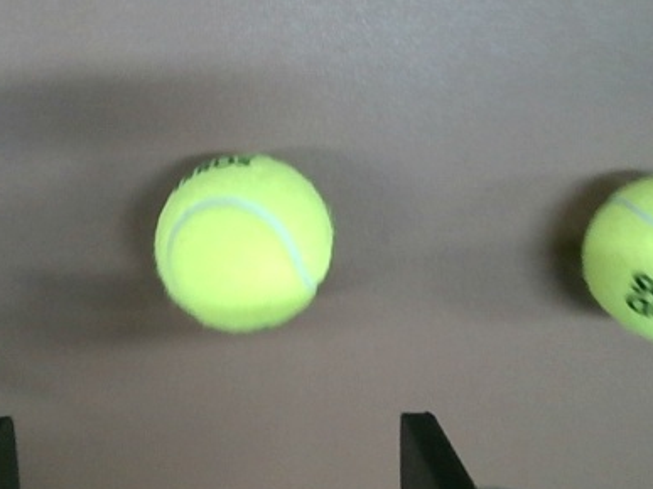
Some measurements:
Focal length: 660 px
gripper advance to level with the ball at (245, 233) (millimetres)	67
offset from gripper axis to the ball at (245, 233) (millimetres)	right by 9 and up by 37
